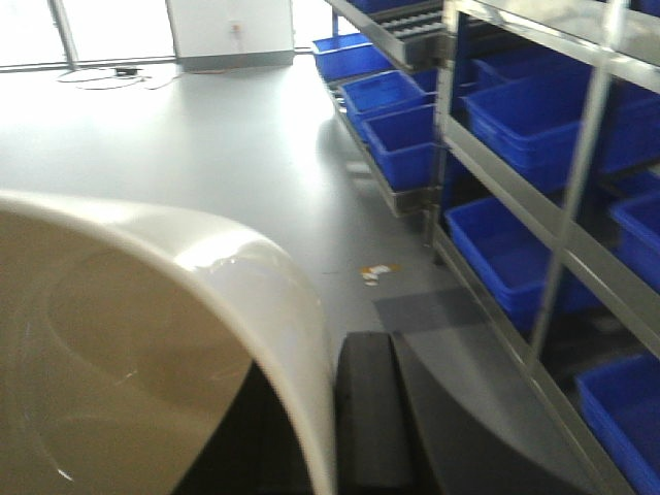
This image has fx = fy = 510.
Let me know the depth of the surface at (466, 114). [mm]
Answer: 1498 millimetres
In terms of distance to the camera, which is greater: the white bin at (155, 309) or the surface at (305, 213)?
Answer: The surface at (305, 213)
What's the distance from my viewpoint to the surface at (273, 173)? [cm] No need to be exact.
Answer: 240 centimetres
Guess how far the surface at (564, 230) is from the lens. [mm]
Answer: 1053 millimetres
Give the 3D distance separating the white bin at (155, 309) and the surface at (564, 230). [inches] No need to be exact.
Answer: 41 inches
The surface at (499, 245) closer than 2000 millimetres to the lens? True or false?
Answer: True
